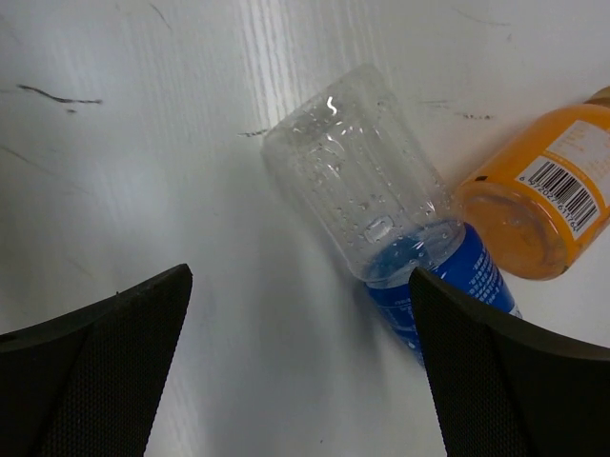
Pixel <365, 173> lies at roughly 0.216 m from the camera.
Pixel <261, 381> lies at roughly 0.229 m from the camera.
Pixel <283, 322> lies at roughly 0.225 m from the camera.
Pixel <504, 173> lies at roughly 0.169 m from the camera.
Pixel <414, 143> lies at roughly 0.217 m from the camera.
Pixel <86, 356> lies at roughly 0.083 m from the camera.
